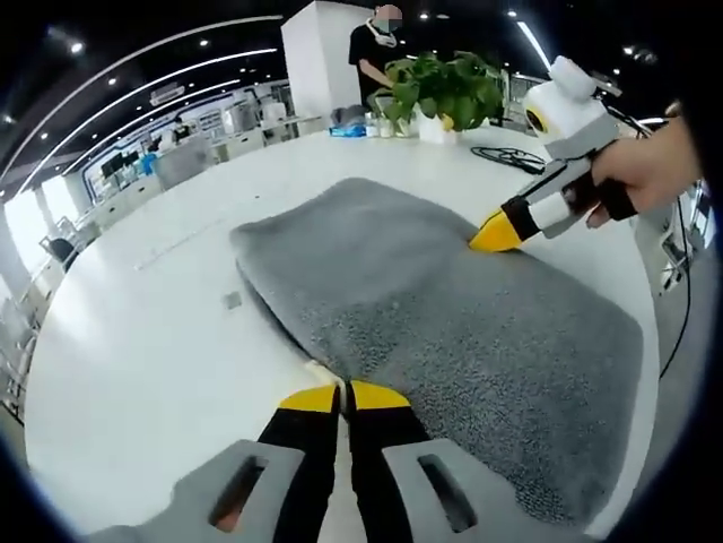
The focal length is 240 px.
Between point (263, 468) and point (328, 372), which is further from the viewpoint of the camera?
point (328, 372)

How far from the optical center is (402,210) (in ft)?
0.728

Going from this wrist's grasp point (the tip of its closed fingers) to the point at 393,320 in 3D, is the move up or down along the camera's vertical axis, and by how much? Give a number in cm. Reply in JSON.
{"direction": "up", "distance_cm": 2.5}

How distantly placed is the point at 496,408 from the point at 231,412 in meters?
0.148

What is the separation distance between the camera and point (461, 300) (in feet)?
0.464

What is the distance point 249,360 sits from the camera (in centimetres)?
14.2

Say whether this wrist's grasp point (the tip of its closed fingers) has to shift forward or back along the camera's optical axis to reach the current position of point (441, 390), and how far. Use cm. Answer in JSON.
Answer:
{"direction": "back", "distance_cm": 2.2}

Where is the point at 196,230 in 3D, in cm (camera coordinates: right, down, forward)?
(-24.7, -7.1, 30.9)

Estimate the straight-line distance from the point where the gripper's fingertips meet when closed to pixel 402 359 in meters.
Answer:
0.029

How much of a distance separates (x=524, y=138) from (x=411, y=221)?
49.82 inches

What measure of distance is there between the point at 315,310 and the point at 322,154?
526mm

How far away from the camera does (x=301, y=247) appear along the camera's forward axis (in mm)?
193

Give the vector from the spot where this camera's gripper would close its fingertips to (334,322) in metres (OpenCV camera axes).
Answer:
(-0.009, -0.024, 0.011)

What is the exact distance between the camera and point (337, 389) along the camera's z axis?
103 millimetres

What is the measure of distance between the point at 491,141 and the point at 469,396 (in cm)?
89.6

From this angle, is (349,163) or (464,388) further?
(349,163)

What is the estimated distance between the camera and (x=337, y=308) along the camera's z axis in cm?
14.3

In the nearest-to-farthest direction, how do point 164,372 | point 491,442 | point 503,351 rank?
point 491,442 < point 503,351 < point 164,372

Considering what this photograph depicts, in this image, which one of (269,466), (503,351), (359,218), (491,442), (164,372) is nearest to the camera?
(269,466)

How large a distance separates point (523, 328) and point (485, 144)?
29.25 inches

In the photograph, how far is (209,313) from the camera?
17.6cm

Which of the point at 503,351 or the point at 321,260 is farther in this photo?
the point at 321,260

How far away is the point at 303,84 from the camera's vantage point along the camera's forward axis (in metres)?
2.550

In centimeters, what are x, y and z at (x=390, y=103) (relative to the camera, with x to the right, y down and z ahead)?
(9.7, -47.4, 53.1)

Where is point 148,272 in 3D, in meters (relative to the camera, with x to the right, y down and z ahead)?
(-0.289, -0.005, 0.243)

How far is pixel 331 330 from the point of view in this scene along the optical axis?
132mm

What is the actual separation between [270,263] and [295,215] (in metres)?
0.070
